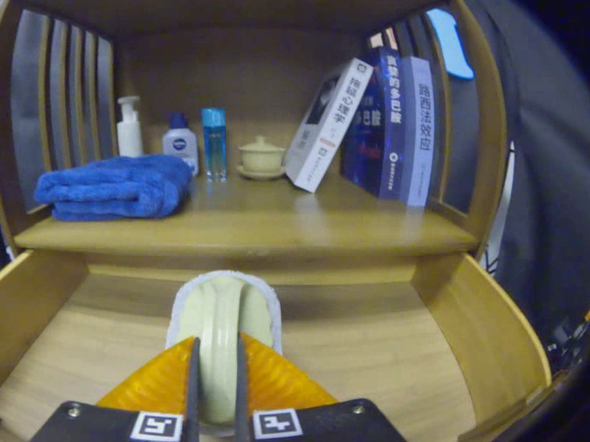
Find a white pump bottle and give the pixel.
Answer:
(129, 127)

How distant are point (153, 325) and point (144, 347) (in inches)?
1.47

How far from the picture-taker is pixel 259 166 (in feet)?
1.47

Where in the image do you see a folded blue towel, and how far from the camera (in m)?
(113, 188), 0.241 m

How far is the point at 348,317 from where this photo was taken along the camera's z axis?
323 mm

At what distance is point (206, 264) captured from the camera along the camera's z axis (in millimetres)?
350

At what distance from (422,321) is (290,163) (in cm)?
35.3

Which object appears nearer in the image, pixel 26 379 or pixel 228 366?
pixel 228 366

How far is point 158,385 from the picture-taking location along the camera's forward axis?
0.252ft

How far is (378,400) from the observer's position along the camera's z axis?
0.676 feet

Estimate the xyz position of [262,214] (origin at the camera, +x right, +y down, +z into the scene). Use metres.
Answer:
(-0.036, -0.009, 0.315)

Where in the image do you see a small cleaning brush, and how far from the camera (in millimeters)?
(225, 309), 138 millimeters

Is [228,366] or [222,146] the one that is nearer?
[228,366]

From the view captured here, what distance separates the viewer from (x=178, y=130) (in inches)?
16.98

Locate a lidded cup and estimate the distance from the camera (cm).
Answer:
(262, 158), 44.4 cm

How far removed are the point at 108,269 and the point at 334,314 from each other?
31.9 centimetres

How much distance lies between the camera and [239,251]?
0.770 ft

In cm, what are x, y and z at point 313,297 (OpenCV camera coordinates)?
(2.7, 11.3, 35.7)

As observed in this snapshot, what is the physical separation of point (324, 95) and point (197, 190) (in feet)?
0.95

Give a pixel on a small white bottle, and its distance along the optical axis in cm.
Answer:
(181, 142), 43.9 cm

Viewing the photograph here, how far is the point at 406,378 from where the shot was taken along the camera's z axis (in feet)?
0.76

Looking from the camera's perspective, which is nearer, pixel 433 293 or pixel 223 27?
pixel 433 293
